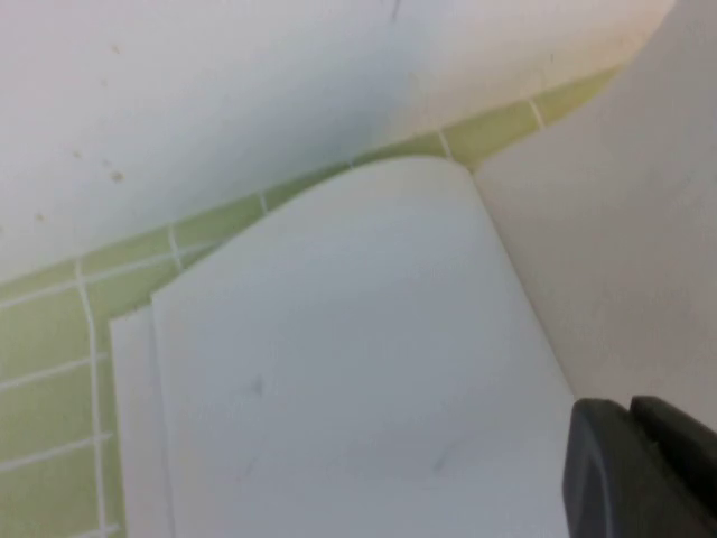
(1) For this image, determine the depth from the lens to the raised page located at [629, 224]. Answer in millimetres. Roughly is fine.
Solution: About 317mm from the camera.
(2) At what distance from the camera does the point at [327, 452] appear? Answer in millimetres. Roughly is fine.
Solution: Approximately 290mm.
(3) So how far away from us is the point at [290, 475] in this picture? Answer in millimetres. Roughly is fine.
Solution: It's roughly 294mm from the lens.
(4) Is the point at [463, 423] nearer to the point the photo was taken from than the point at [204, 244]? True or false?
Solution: True
